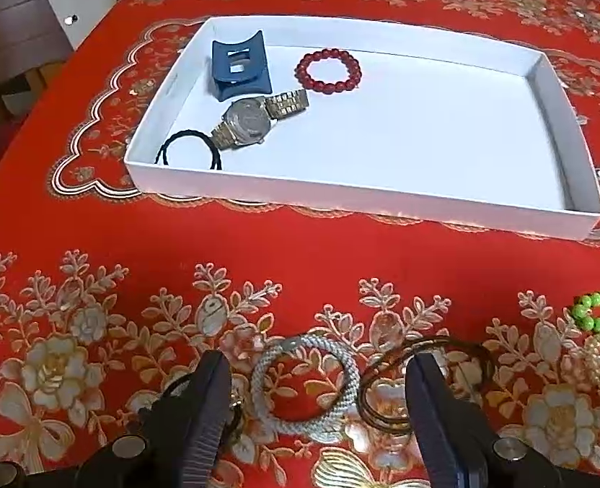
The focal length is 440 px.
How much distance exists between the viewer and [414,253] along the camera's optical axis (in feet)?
0.920

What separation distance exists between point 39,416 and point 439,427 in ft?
0.808

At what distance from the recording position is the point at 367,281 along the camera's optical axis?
0.270m

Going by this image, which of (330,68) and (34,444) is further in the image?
(330,68)

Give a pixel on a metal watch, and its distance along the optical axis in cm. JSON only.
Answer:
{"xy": [254, 121], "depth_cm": 32.6}

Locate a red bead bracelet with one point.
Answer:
(329, 71)

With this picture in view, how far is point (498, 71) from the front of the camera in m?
0.390

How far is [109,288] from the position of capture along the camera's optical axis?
0.274 metres

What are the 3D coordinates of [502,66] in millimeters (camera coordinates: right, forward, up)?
(199, 385, 179)

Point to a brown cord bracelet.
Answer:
[368, 404]

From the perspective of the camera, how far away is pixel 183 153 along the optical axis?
0.334m

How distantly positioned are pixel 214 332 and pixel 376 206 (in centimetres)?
13.0

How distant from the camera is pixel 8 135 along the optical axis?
34.63 inches

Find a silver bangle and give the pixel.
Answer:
(304, 387)

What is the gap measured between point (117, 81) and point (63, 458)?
351mm

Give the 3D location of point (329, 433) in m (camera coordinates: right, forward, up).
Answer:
(0.015, 0.220, -0.100)

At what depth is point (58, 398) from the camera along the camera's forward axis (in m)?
0.232

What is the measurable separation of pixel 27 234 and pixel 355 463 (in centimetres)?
28.7

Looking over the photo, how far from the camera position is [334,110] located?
1.165 feet

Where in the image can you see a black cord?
(189, 146)

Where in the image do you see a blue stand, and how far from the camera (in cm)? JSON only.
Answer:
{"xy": [239, 66], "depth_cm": 38.1}

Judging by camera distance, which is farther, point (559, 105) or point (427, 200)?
point (559, 105)

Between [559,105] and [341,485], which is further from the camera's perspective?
[559,105]
